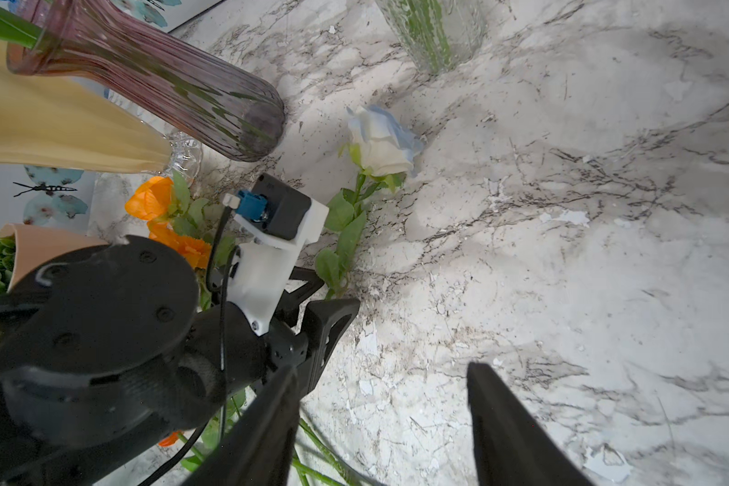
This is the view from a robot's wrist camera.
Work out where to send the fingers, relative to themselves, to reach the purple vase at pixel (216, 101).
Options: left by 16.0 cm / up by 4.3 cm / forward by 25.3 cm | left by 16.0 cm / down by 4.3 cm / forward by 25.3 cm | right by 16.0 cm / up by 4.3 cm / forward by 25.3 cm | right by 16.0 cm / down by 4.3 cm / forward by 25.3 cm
left by 16.0 cm / up by 4.3 cm / forward by 25.3 cm

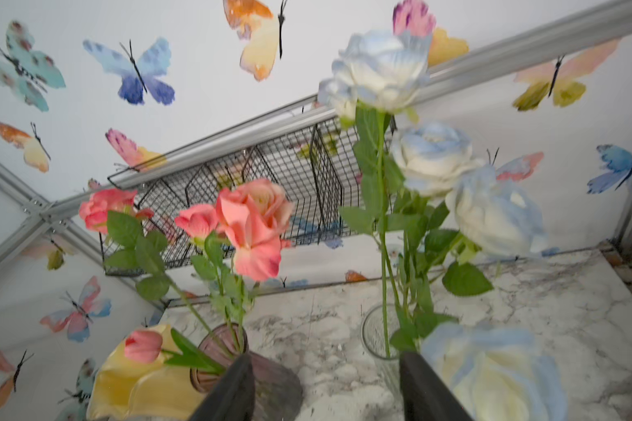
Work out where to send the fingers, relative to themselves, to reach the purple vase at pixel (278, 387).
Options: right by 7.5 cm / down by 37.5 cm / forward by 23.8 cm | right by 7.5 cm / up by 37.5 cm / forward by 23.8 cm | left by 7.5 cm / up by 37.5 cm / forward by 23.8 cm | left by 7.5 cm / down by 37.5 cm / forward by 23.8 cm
left by 7.5 cm / down by 37.5 cm / forward by 23.8 cm

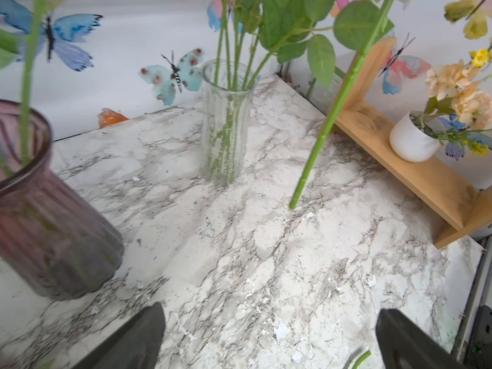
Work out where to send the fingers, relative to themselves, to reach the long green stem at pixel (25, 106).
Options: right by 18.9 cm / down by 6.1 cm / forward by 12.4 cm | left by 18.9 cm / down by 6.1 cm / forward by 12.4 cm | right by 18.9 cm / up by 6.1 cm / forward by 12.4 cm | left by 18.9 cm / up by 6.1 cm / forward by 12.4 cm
left by 18.9 cm / up by 6.1 cm / forward by 12.4 cm

